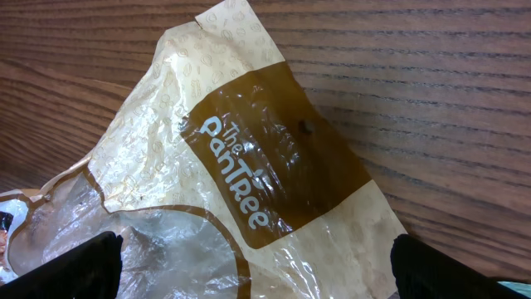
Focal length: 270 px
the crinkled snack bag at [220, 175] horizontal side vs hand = left
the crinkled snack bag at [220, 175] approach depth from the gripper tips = 3.7 centimetres
